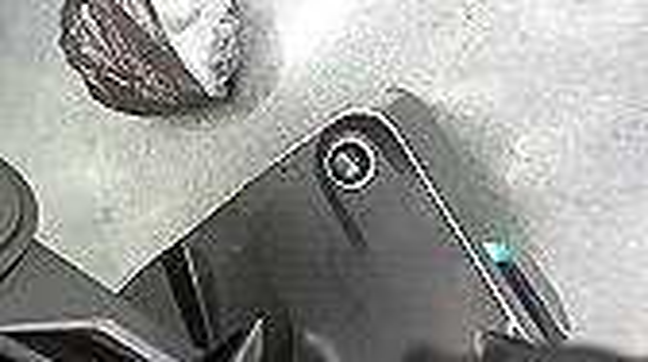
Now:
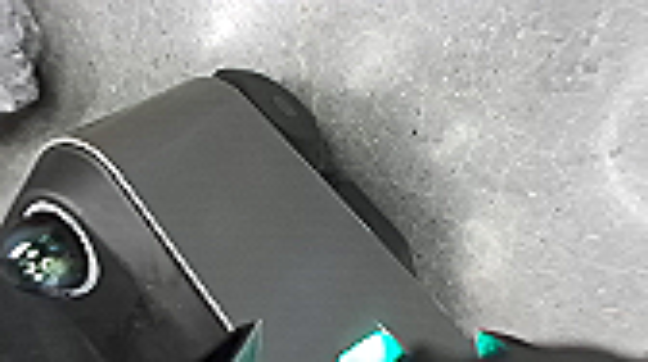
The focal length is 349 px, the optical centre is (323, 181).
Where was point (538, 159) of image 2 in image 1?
[601, 184]
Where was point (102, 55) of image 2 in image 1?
[282, 62]
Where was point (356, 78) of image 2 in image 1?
[476, 108]
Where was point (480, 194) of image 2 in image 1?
[553, 202]
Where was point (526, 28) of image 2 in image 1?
[607, 94]
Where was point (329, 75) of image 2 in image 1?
[456, 102]
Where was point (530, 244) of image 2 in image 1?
[585, 245]
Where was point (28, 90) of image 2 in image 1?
[224, 78]
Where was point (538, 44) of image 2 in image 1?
[614, 105]
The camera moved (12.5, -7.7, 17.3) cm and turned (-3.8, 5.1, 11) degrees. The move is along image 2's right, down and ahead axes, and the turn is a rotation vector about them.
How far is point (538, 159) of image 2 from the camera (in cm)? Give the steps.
Same point in image 1: (601, 184)
Lens distortion: small
Corrected for the turn = (601, 184) rotated by (3.8, -5.1, -11) degrees = (549, 114)
Disparity in y = 114 - 159 = -45 px
Pixels from centre = 114 - 181 = -67 px
Depth = (focal length × move down - pixels from centre × move ahead) / disparity = (349 × (-7.7) - (-67) × 17.3) / (-45) = (-2687.3 - (-1159.1)) / (-45) = -1528.2 / (-45) = 34.0 cm
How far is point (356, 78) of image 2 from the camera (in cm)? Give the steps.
Same point in image 1: (476, 108)
Lens distortion: small
Corrected for the turn = (476, 108) rotated by (3.8, -5.1, -11) degrees = (424, 62)
Disparity in x = 424 - 356 = 68 px
Pixels from centre = 424 - 323 = 101 px
Depth = (focal length × move right - pixels from centre × move ahead) / disparity = (349 × 12.5 - 101 × 17.3) / 68 = (4362.5 - 1747.3) / 68 = 2615.2 / 68 = 38.5 cm
